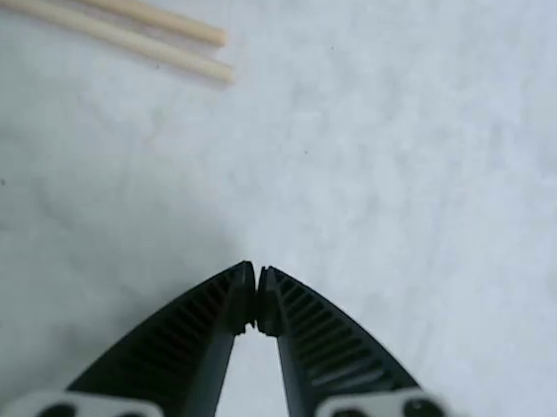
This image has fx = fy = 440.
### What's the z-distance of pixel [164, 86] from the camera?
about 162 mm

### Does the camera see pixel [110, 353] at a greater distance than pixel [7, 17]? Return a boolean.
false

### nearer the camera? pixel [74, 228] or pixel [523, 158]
pixel [74, 228]

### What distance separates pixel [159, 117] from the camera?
about 161 mm

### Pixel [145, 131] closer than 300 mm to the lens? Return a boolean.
true

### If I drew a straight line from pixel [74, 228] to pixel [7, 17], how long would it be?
about 75 mm

